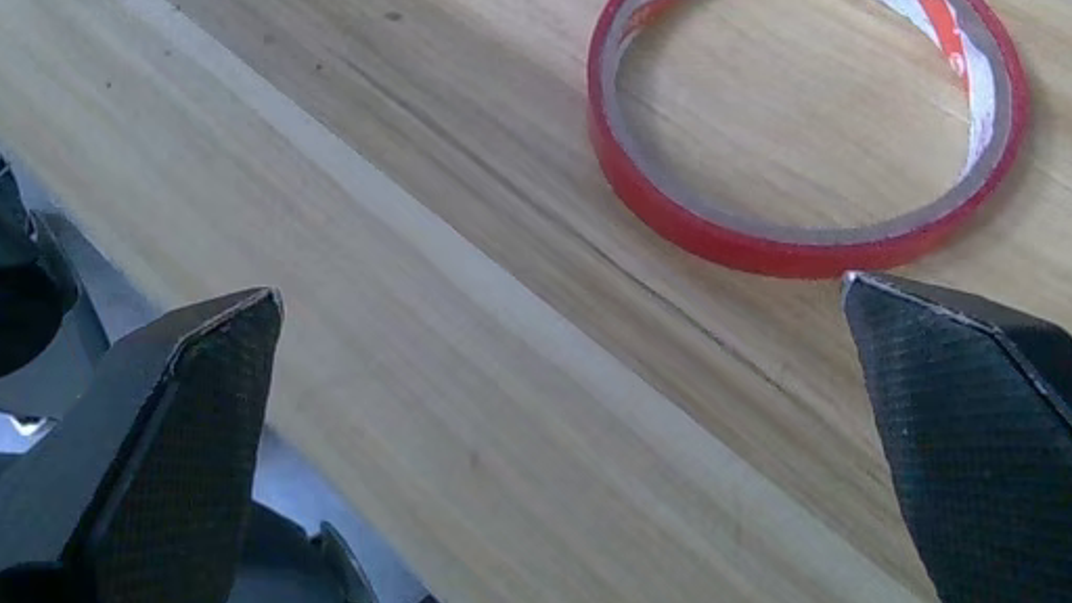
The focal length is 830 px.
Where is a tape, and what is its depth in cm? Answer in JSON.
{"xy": [807, 93], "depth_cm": 18.0}
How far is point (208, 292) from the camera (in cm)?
17.6
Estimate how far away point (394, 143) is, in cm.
18.8
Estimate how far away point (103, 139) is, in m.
0.20
